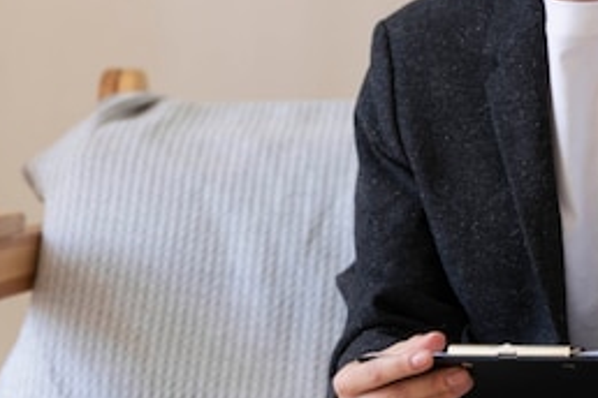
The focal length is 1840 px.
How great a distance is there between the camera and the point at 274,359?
191cm

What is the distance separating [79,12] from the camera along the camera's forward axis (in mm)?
2791

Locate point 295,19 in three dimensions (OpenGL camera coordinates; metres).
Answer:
(-0.01, 0.26, -2.66)

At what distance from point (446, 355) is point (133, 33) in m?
1.61

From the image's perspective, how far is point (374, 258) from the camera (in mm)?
1566

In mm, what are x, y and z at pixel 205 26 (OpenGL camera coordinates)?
(-139, 256, -2718)

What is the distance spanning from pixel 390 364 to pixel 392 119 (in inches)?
14.7

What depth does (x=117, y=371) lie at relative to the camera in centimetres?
192

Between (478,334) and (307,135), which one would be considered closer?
(478,334)

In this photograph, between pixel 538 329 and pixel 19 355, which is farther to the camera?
pixel 19 355

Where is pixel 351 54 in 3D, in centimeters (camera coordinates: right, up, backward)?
(8, 21, -264)

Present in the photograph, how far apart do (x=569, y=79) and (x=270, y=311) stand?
1.69 ft

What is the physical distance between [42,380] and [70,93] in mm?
973

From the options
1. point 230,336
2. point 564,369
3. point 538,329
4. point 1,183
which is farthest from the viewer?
point 1,183

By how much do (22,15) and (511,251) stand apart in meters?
1.46

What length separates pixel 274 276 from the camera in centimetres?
193

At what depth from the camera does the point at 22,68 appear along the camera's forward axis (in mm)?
2829

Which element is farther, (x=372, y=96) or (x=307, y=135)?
(x=307, y=135)

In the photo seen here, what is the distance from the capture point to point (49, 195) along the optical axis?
2029mm

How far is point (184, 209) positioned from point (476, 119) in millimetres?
500

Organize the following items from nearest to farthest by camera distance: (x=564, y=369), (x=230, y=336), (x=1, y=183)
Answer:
(x=564, y=369) → (x=230, y=336) → (x=1, y=183)

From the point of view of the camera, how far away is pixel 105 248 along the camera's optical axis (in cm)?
197

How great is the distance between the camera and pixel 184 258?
1951mm
